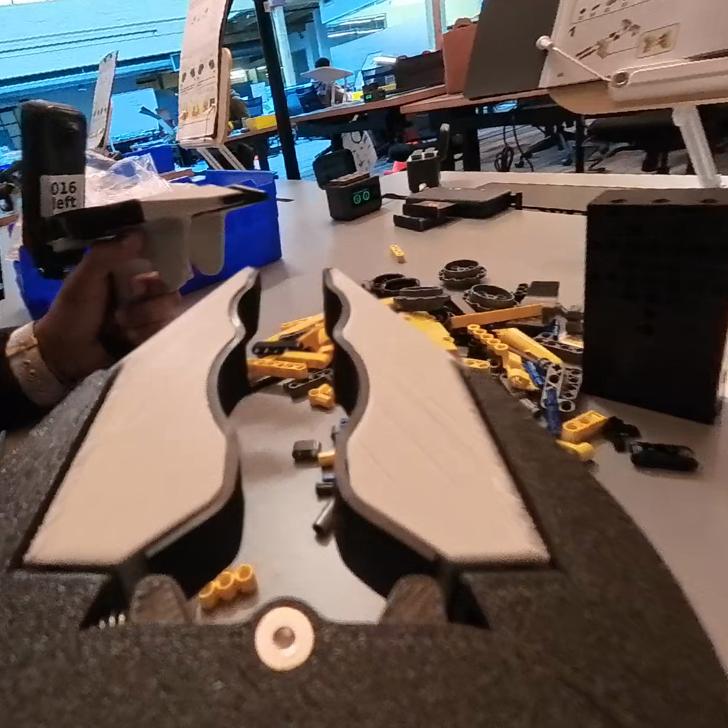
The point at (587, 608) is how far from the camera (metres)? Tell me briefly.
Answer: Along the camera's viewing axis, the point at (587, 608) is 0.07 m out.
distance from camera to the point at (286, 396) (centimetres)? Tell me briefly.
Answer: The distance from the camera to the point at (286, 396) is 33 cm.
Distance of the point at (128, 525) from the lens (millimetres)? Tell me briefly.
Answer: Seen from the camera, the point at (128, 525) lies at a depth of 66 mm.
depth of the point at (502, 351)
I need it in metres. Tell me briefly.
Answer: Relative to the camera, the point at (502, 351) sits at a depth of 0.31 m.
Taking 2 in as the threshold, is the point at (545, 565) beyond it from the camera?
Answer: yes
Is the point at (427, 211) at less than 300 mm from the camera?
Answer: no
